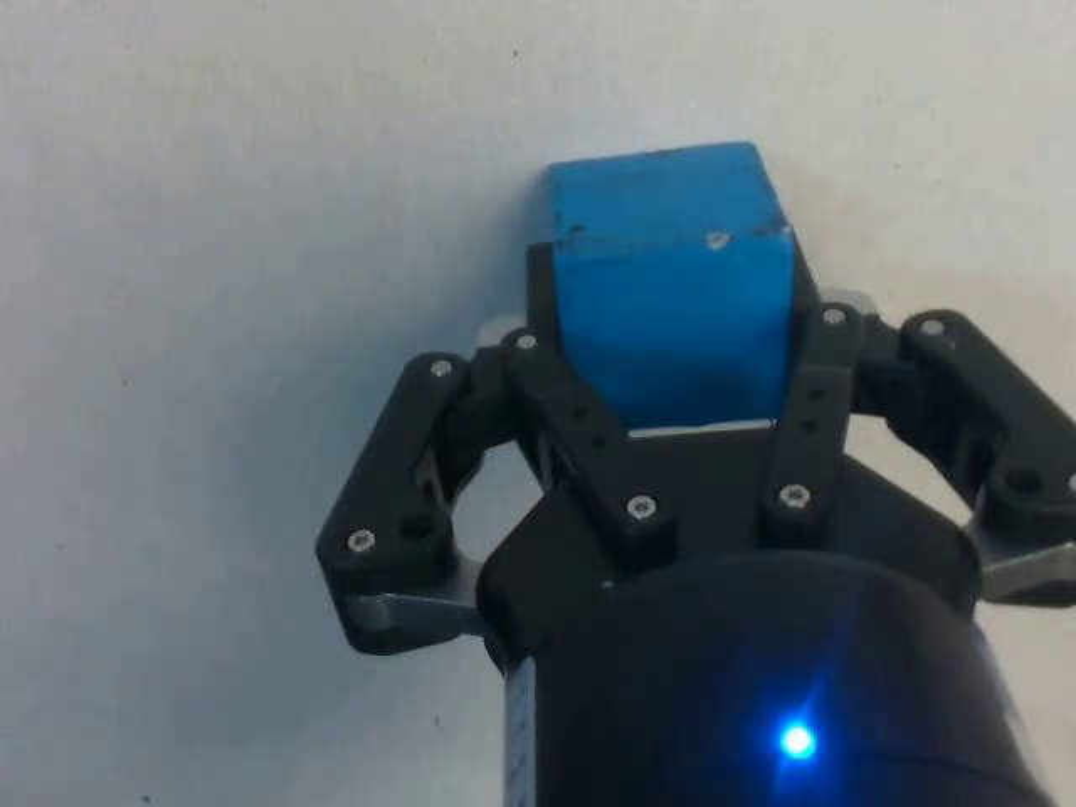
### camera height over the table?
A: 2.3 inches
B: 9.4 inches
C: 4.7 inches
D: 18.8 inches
B

